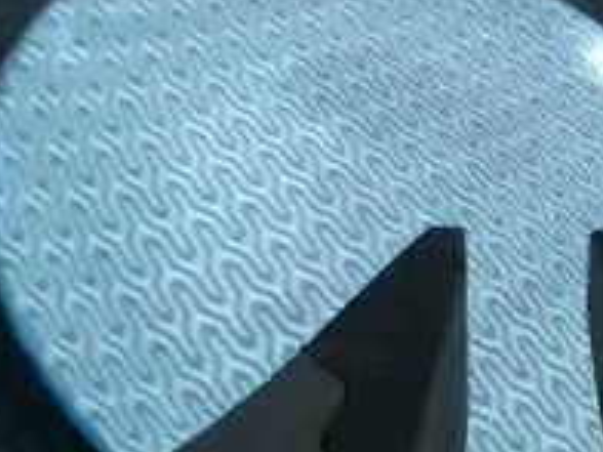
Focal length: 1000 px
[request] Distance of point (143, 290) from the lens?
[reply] roughly 21.8 cm
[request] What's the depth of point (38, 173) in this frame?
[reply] roughly 22.3 cm
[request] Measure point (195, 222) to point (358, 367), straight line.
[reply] roughly 16.3 cm
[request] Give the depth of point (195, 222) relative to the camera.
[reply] roughly 23.4 cm
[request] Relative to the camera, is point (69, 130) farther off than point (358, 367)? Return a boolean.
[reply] true
